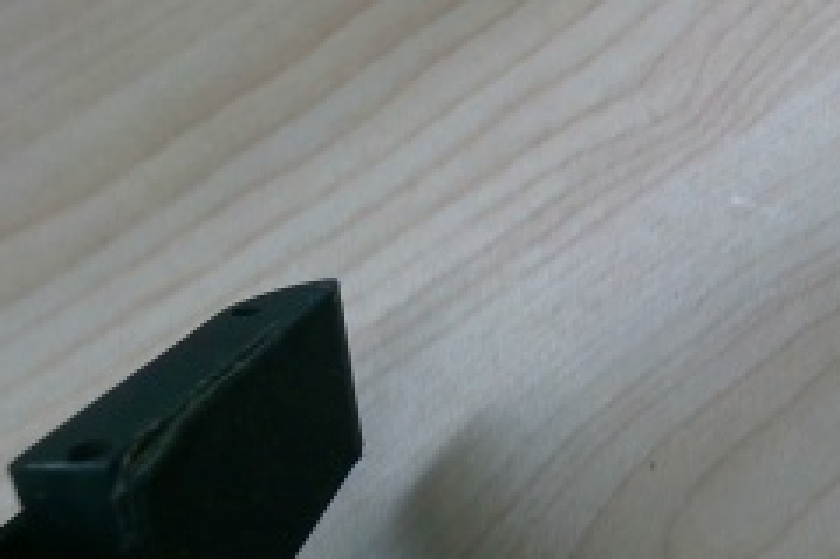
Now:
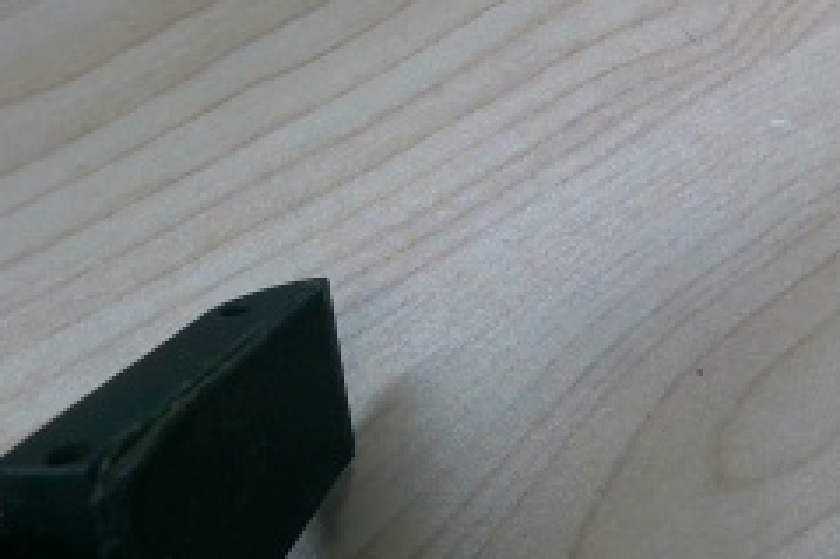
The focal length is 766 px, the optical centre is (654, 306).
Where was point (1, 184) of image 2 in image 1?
[32, 297]
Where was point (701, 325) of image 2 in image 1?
[655, 416]
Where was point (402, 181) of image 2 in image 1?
[378, 278]
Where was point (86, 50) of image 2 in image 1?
[105, 165]
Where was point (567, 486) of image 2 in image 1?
out of view
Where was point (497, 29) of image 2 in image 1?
[470, 121]
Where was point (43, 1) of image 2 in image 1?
[72, 120]
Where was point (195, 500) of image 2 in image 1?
on the gripper
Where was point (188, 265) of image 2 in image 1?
hidden
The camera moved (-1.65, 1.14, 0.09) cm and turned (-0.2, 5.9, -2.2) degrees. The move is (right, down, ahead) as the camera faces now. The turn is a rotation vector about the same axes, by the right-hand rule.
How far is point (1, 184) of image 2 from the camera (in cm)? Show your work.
Same point in image 1: (32, 297)
Lens distortion: small
Corrected for the turn = (32, 297) rotated by (0.2, -5.9, 2.2) degrees = (-110, 266)
Shift in x = -110 − 1 = -111 px
Pixels from centre = -110 − 654 = -764 px
Depth = (focal length × move right − pixels from centre × move ahead) ÷ shift = (766 × (-1.65) − (-764) × 0.09) ÷ (-111) = (-1263.9 − (-68.76)) ÷ (-111) = -1195.14 ÷ (-111) = 10.8 cm
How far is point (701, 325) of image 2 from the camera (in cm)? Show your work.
Same point in image 1: (655, 416)
Lens distortion: small
Corrected for the turn = (655, 416) rotated by (0.2, -5.9, 2.2) degrees = (572, 412)
Shift in x = 572 − 701 = -129 px
Pixels from centre = 572 − 654 = -82 px
Depth = (focal length × move right − pixels from centre × move ahead) ÷ shift = (766 × (-1.65) − (-82) × 0.09) ÷ (-129) = (-1263.9 − (-7.38)) ÷ (-129) = -1256.52 ÷ (-129) = 9.7 cm
